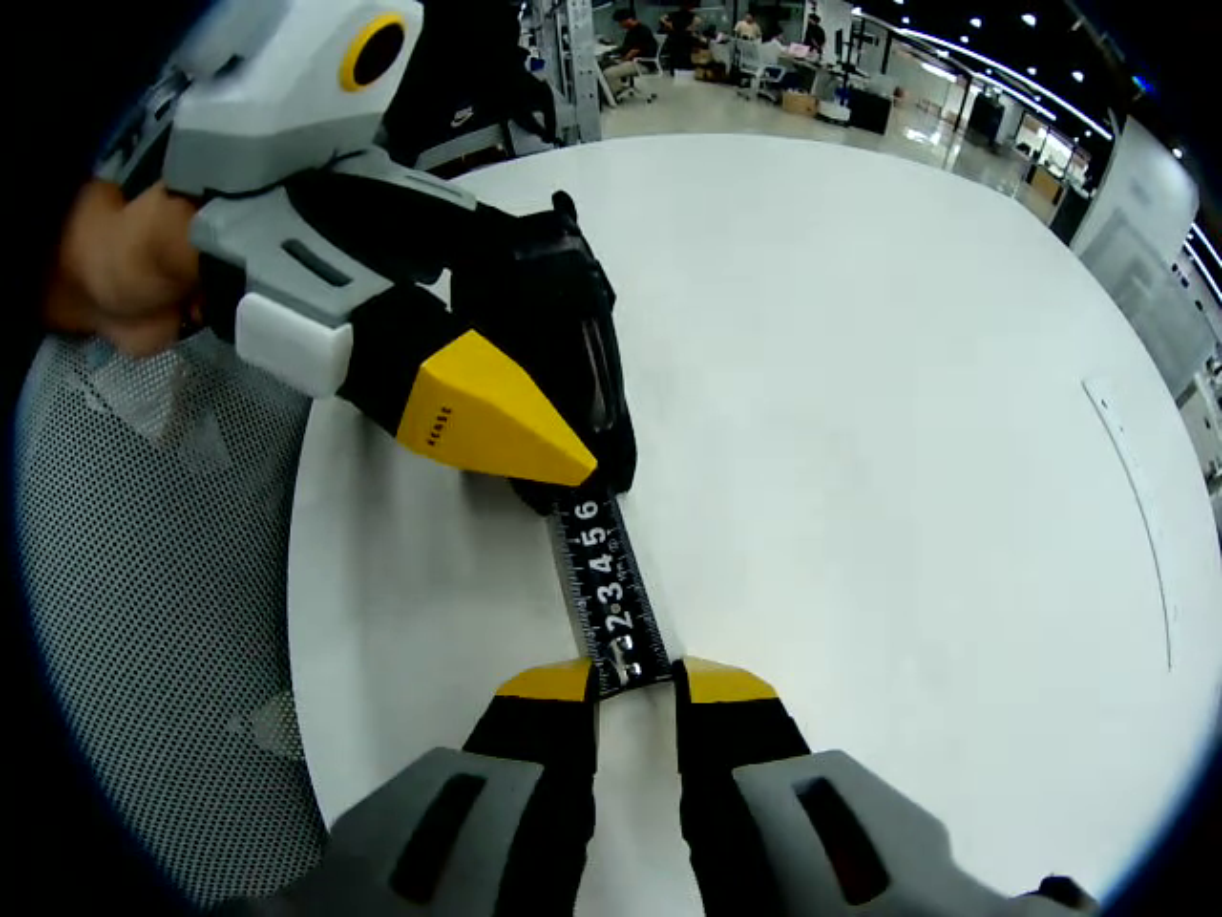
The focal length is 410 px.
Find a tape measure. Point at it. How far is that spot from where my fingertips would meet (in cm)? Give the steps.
Where the fingertips would meet: at (640, 657), depth ≈ 12.5 cm
Tape measure: at (596, 562), depth ≈ 12.7 cm
Ahead = object depth − fingertip depth = 12.7 − 12.5 = 0.2 cm
Right of the fingertips ≈ -1.4 cm
Down from the fingertips ≈ -3.3 cm
Total distance = √(ahead² + right² + down²) = √(0.2² + (-1.4)² + (-3.3)²) = 3.6 cm
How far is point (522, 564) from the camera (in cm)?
14.3
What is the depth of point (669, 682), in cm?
12.1
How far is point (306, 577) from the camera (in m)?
0.142
